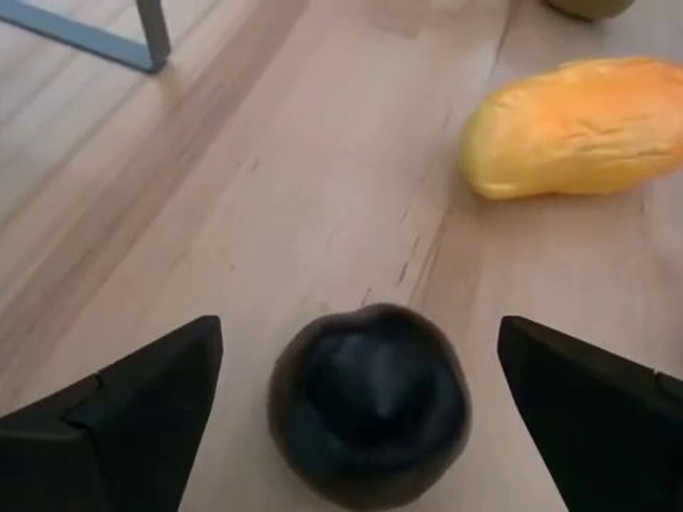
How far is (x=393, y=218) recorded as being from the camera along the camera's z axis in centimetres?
20.4

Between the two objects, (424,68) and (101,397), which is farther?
(424,68)

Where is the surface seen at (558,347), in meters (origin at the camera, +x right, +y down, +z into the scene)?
(0.041, 0.017, 0.088)

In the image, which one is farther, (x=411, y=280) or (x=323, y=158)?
(x=323, y=158)

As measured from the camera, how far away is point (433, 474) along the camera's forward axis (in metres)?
0.121

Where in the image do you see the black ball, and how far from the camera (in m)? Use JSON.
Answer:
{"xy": [370, 404], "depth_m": 0.116}

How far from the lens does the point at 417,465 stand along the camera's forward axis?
117 mm

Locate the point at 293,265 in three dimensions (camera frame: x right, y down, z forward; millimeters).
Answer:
(-19, 4, 186)

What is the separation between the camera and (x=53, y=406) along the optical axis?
6.2 centimetres

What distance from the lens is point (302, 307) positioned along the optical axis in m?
0.177

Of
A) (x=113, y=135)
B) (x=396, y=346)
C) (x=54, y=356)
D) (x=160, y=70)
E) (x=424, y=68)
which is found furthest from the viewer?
(x=424, y=68)

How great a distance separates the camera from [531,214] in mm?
216

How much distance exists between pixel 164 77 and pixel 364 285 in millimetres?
149

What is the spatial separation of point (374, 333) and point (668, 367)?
134 mm

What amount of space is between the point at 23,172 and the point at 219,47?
11.8cm

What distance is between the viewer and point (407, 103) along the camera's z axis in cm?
24.3

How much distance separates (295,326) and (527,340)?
9.5 cm

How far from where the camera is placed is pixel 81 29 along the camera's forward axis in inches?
9.41
